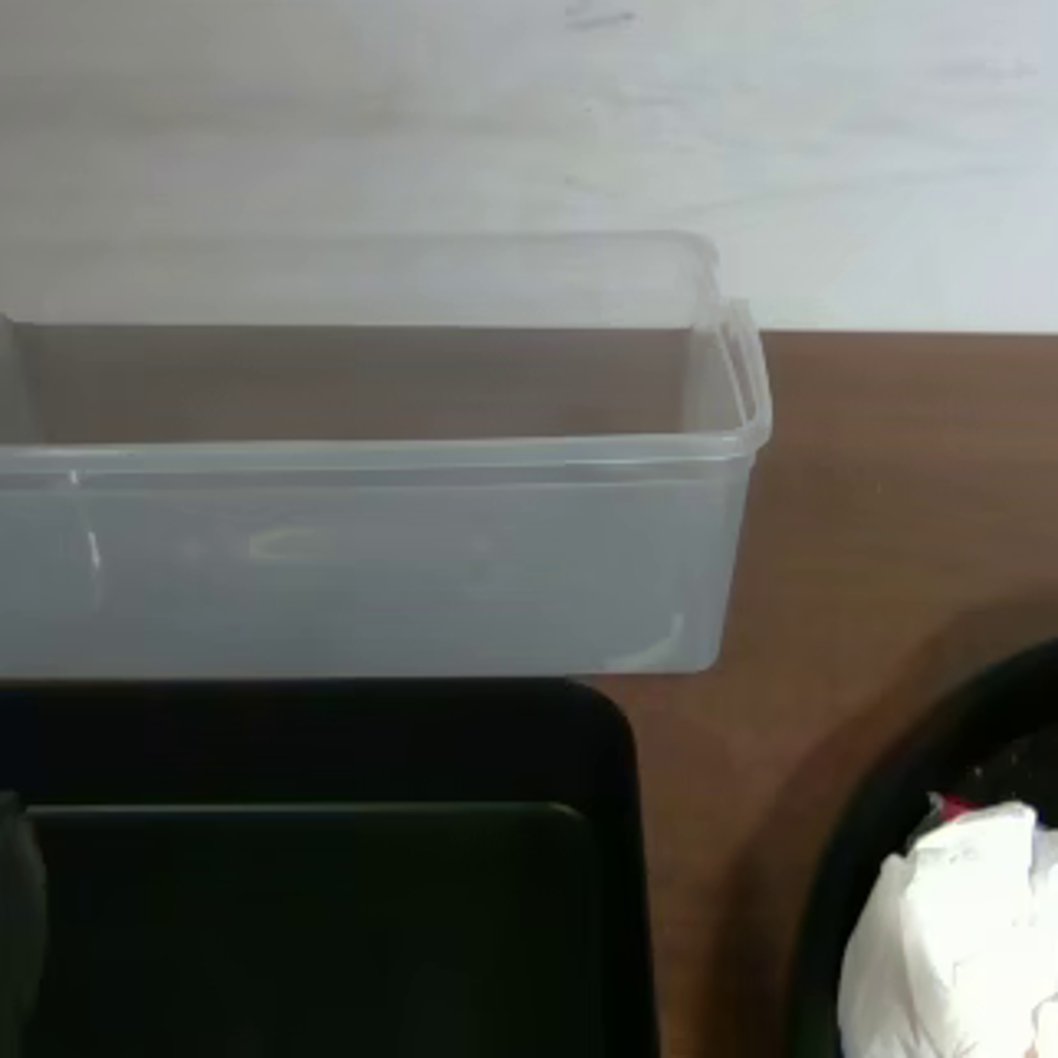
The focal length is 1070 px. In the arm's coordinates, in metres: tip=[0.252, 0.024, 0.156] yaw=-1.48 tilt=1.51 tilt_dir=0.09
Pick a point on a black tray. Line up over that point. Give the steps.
Black tray: at (343, 855)
Where the gripper would land: below the picture
Gap right in the picture: about -0.064 m
Gap up in the picture: about 0.138 m
Picture right, in the arm's axes = (cos(yaw), sin(yaw)) = (cos(-1.48), sin(-1.48)) = (0.091, -0.996)
Picture up, in the arm's axes = (-sin(yaw), cos(yaw)) = (0.996, 0.091)
Move = gap right * picture right + gap up * picture up = -0.064 * (0.091, -0.996) + 0.138 * (0.996, 0.091) = (0.132, 0.076) m
Goal = tip + move = (0.252, 0.024) + (0.132, 0.076) = (0.384, 0.100) m
Distance to move = sqrt(0.132^2 + 0.076^2) = 0.152 m
Lined up already (within 0.02 m)? 0.152 >= 0.02, so no
